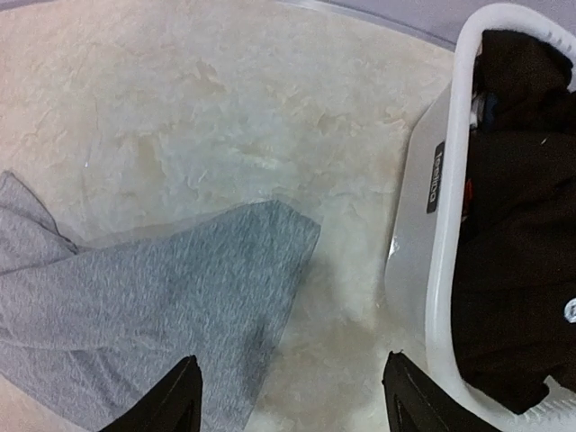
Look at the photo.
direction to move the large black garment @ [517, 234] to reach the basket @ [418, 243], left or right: left
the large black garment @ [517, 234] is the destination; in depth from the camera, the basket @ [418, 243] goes closer
